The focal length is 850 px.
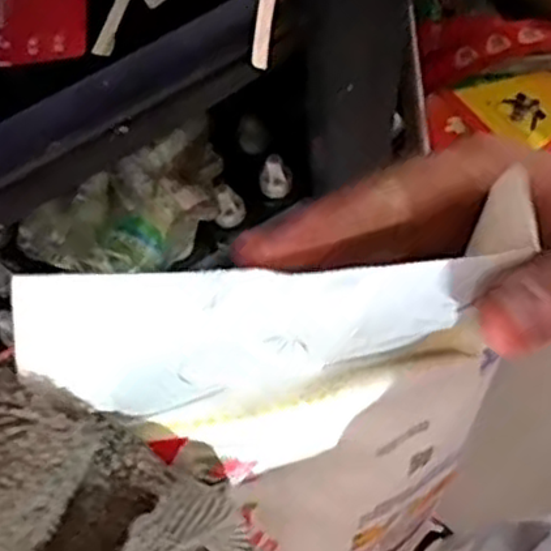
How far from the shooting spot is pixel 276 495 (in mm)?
274

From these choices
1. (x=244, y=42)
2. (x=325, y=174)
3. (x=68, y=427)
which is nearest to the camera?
(x=68, y=427)

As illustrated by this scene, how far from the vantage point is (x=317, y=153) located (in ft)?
2.14

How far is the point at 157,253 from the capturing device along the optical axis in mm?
602

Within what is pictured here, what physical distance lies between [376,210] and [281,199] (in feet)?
1.57

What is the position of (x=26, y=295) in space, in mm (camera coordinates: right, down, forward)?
(-58, 5, 202)

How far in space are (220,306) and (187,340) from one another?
0.01m

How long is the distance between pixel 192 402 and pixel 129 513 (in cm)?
3.4

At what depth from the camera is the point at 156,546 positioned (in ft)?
0.67

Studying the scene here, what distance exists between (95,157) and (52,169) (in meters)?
0.02

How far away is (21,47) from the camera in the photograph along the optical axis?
47.2 cm

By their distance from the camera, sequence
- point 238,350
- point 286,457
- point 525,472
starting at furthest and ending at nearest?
1. point 525,472
2. point 286,457
3. point 238,350

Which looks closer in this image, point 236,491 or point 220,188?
point 236,491

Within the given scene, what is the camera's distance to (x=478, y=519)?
5.026 feet

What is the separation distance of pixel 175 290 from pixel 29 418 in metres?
0.04

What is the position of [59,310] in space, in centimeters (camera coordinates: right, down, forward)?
(-5.1, 0.8, 20.4)

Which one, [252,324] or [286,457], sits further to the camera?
[286,457]

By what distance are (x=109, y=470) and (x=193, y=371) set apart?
0.106 feet

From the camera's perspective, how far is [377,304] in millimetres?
224

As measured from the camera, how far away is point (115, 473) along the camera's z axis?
8.44 inches

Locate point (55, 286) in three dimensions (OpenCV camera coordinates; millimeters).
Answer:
(-52, 3, 202)

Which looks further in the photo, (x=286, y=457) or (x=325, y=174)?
(x=325, y=174)

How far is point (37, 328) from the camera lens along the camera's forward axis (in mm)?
204
